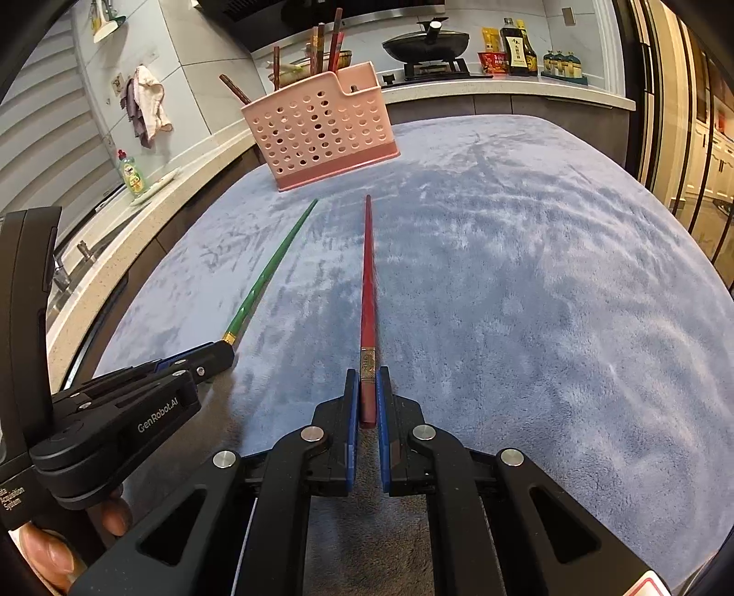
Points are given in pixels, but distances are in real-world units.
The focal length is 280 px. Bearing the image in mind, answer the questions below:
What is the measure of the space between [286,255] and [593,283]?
9.58 inches

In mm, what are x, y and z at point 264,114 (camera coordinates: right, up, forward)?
(-136, 254, 291)

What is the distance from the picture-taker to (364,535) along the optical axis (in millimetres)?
91

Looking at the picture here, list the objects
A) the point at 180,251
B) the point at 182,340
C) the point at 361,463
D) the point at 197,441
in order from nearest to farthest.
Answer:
the point at 361,463 < the point at 197,441 < the point at 182,340 < the point at 180,251

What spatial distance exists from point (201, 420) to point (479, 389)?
167mm

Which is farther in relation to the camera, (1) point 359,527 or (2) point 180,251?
(2) point 180,251

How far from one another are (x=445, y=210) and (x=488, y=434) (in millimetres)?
181

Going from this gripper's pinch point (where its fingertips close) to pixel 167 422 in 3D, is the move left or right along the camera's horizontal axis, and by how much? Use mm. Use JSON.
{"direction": "left", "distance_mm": 77}

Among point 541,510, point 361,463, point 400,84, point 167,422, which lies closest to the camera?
point 541,510

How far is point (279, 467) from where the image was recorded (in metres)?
0.060

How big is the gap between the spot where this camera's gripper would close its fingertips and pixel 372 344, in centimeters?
2.3

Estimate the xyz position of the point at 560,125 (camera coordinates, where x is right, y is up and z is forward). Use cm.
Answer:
(60.7, 57.7, 60.4)

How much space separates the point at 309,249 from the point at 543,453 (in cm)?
22.5

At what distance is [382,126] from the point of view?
322mm

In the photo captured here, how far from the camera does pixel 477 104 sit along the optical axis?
619mm

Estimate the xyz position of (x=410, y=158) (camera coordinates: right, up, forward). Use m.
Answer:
(0.054, 0.195, 0.332)

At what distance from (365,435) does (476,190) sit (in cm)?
22.6

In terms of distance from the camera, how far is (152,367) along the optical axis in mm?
133

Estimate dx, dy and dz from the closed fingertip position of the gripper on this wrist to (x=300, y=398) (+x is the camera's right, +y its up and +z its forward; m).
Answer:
(-0.038, -0.012, 0.017)

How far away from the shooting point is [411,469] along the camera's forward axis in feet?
0.211

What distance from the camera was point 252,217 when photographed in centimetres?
34.5

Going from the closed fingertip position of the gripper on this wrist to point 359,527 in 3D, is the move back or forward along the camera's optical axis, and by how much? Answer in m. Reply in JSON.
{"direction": "back", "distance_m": 0.036}

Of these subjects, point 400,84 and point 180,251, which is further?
point 400,84

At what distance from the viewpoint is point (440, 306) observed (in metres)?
0.161

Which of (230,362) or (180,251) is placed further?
(180,251)

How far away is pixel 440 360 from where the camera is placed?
0.139 m

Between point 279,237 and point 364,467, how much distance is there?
0.237m
